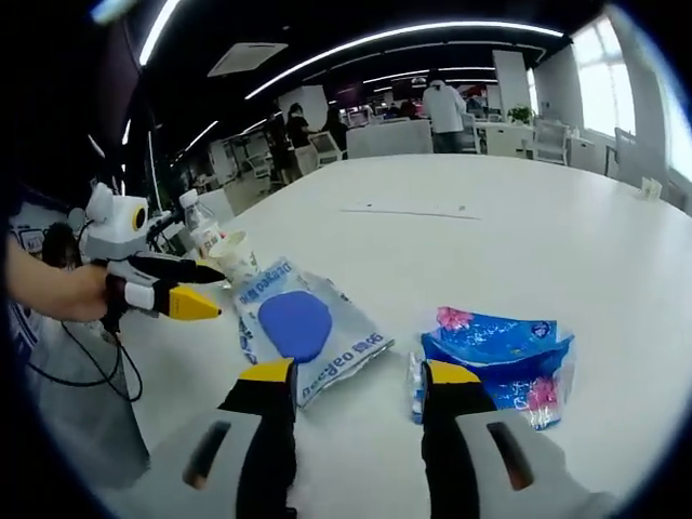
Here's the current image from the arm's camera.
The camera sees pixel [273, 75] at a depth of 10.4 feet.
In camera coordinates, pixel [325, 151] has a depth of 9.1 feet.
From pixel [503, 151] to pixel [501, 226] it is 9.0 feet.
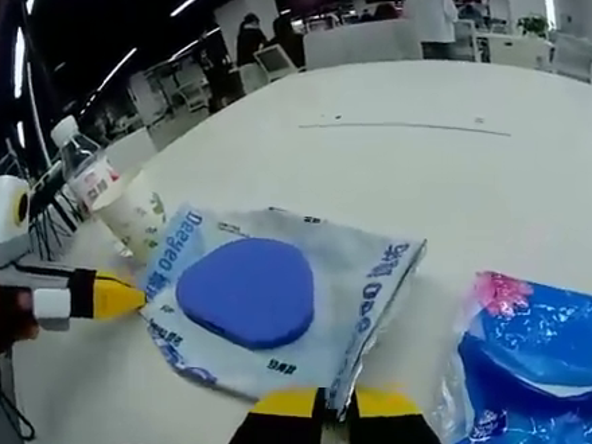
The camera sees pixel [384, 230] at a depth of 0.6 feet.
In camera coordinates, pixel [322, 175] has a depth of 0.9 feet.
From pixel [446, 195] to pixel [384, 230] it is 0.2 feet.
